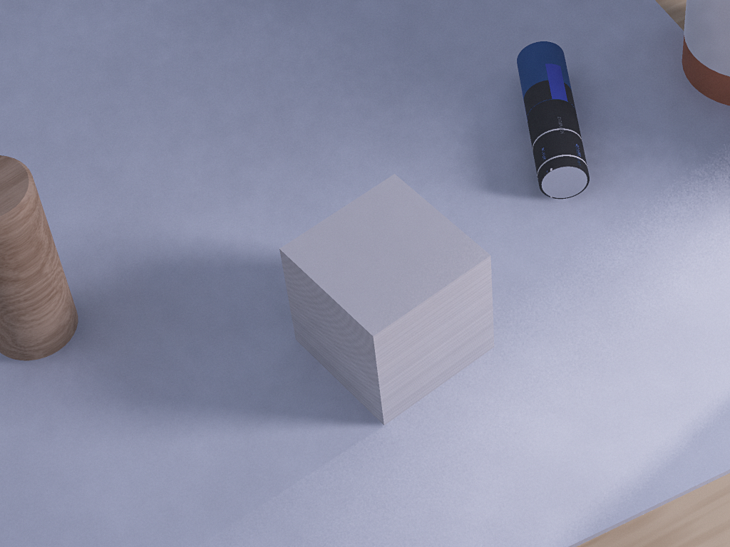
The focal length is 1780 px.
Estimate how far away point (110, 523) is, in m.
0.572
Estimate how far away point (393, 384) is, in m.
0.576
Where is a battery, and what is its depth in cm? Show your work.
Pixel: (552, 120)
Edge pixels: (528, 124), (576, 115)
Apparent size = sqrt((576 - 528)**2 + (124 - 115)**2) = 49 px
Physical size ~ 1.8 cm
Distance from the camera = focal length * physical size / apparent size = 1780 * 1.8 / 49 = 65.4 cm
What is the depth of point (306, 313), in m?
0.590
